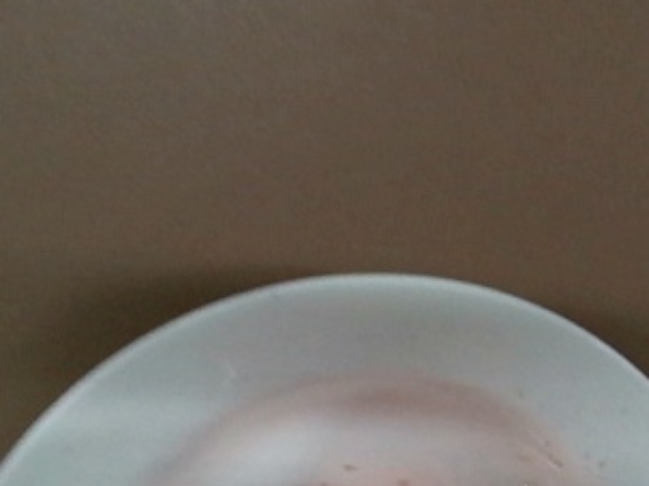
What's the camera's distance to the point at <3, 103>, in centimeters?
23.5 cm
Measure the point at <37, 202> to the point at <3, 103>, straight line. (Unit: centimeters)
2.8 cm
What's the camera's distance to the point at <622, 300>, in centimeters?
25.1 cm
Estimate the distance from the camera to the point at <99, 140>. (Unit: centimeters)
23.7 cm
